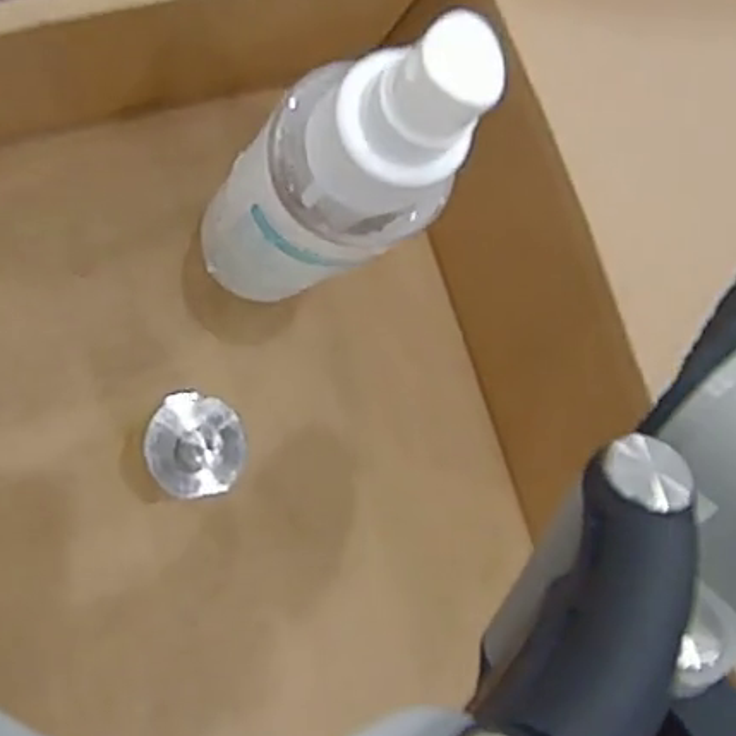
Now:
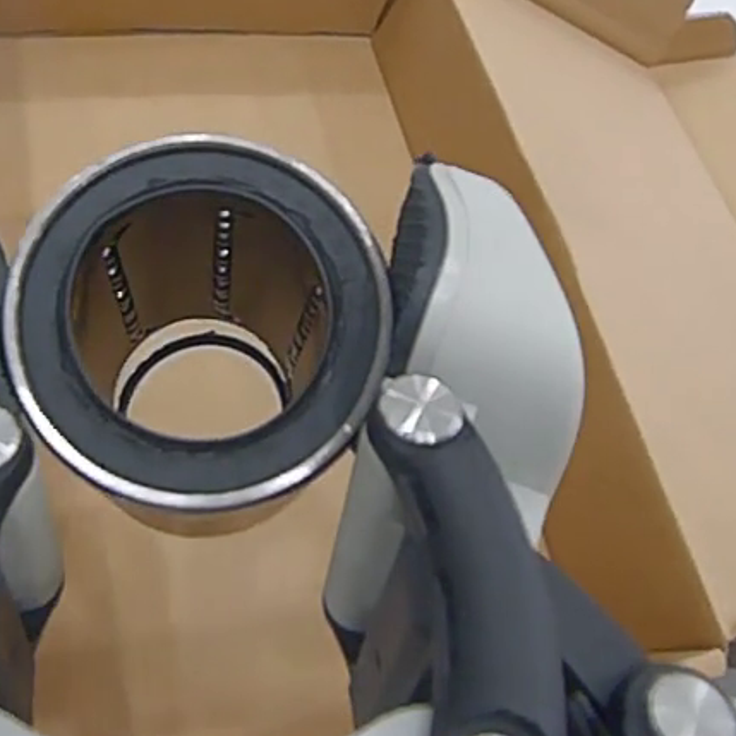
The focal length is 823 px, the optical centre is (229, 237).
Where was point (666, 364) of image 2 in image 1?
out of view
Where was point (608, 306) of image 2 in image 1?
out of view
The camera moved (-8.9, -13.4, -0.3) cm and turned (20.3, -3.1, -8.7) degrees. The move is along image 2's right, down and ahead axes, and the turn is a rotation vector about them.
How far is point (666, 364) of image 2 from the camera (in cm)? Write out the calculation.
Match in image 1: out of view, so can't triangulate
Estimated depth ≈ 30.3 cm
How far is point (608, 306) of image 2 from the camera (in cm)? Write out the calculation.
Match in image 1: out of view, so can't triangulate
Estimated depth ≈ 30.2 cm
